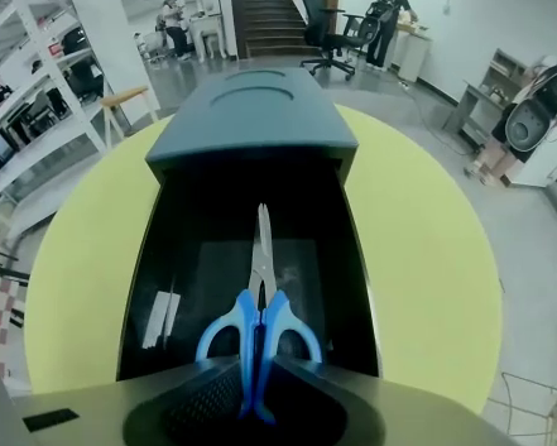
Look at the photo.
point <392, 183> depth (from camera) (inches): 7.8
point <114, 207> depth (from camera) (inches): 7.1
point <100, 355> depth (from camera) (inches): 3.5
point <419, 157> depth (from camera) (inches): 9.2
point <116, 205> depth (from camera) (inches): 7.1
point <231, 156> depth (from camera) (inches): 4.8
